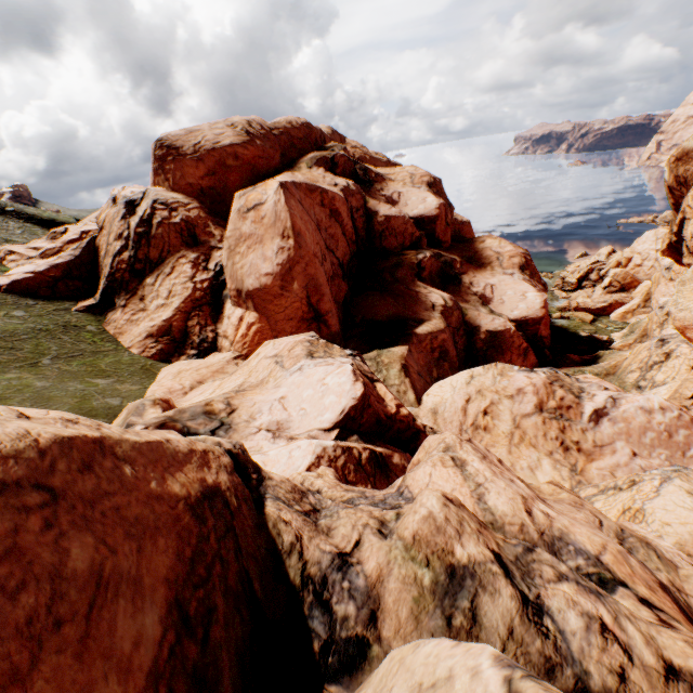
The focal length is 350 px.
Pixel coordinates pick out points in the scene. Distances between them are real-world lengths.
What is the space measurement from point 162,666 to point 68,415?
1761 millimetres

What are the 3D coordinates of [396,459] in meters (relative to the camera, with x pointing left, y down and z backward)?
(-1.92, 4.32, -13.23)

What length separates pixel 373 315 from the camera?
27.9 meters

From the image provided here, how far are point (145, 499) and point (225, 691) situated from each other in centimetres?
129

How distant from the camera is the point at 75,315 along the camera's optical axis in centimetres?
3078

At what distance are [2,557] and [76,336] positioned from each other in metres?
33.9

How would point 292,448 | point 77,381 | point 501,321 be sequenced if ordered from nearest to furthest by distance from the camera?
1. point 292,448
2. point 77,381
3. point 501,321

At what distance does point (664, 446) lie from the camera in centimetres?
1579

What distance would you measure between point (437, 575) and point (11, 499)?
2913mm

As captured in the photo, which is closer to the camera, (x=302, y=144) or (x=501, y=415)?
(x=501, y=415)

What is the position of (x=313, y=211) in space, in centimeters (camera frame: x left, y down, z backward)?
(277, -1129, -2903)

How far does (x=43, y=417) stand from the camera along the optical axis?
2330 millimetres

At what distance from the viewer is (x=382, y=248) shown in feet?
118

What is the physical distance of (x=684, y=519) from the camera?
9672 mm

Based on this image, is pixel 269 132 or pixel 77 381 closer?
pixel 77 381

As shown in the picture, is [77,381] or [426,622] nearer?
[426,622]

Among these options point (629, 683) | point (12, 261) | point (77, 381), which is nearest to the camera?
point (629, 683)

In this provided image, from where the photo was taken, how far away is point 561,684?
95.0 inches

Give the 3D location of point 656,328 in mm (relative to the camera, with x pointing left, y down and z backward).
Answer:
(-33518, -1930, -37438)

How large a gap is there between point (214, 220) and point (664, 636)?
36826 mm

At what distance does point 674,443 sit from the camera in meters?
15.8

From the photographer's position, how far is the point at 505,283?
36.9 meters

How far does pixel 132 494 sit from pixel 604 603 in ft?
11.7
